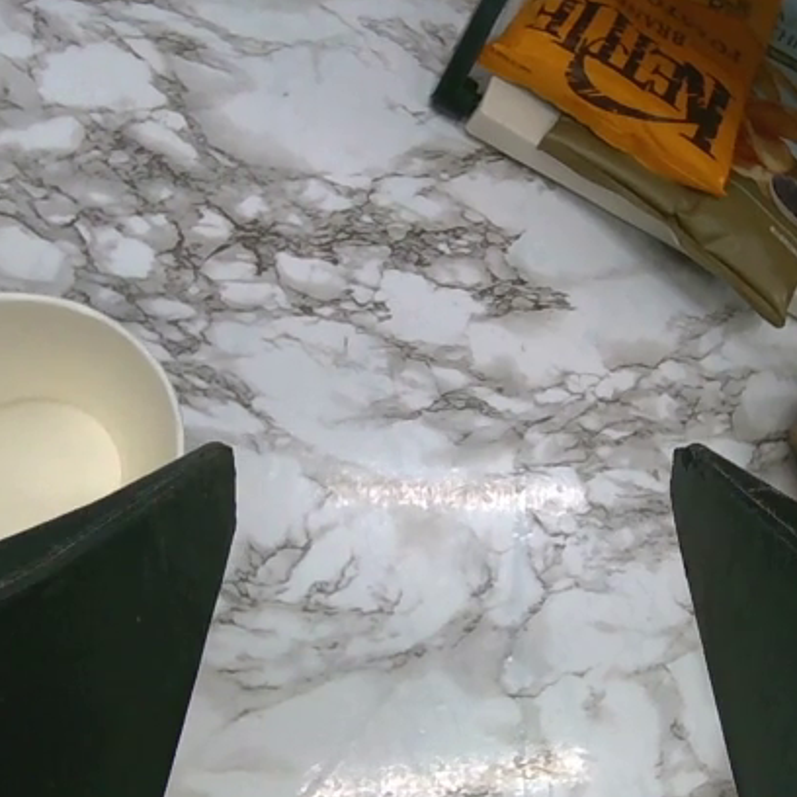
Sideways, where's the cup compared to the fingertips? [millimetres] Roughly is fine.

194 to the left

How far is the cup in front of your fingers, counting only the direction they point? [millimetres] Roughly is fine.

103

